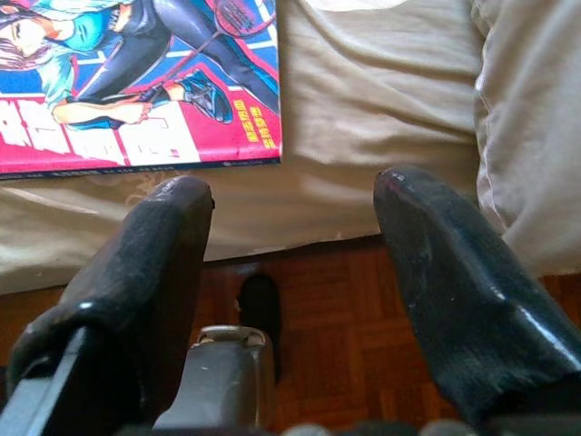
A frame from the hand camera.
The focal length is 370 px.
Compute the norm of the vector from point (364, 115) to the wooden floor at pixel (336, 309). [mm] ~574 millimeters
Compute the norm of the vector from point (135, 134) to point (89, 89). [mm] ~44 millimeters
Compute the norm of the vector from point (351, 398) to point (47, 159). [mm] ~726 millimeters
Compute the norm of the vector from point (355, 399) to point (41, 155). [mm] ~732 millimeters
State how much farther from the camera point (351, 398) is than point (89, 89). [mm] ~516 millimeters
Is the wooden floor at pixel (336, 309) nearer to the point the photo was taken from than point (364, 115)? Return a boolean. false
